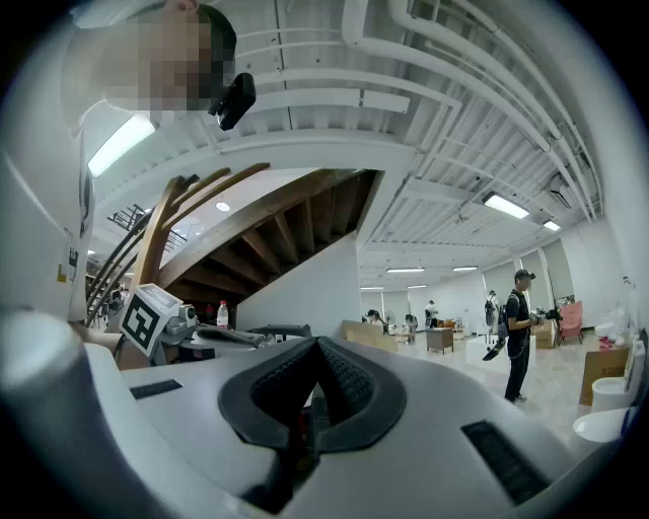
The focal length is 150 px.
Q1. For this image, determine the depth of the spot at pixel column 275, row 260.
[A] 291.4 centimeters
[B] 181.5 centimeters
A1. B

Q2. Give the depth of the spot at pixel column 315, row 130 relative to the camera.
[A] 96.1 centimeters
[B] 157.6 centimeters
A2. A

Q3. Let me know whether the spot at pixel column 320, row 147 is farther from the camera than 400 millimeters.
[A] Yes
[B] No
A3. A

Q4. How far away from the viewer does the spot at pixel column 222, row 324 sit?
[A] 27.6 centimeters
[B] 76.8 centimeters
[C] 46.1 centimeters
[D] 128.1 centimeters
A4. B

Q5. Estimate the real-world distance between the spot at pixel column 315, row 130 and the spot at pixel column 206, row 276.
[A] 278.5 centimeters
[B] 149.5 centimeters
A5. B

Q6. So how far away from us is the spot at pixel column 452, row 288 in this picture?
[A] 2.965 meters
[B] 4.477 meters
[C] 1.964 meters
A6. B

